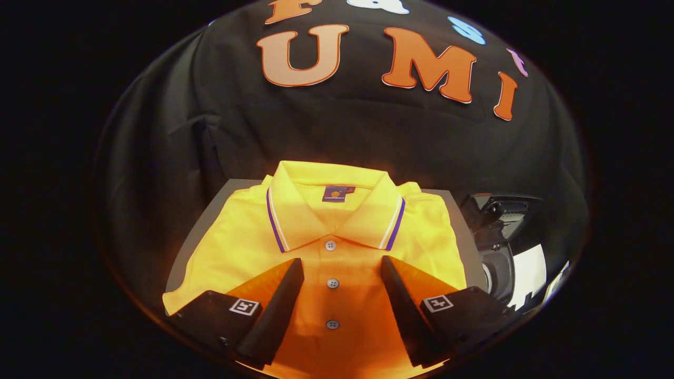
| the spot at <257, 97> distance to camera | 0.444 m |
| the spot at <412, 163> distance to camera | 0.636 m |
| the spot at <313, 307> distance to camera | 0.107 m |
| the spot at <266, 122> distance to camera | 0.518 m |
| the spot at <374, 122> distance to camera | 0.523 m |
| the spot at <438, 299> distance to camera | 0.063 m |
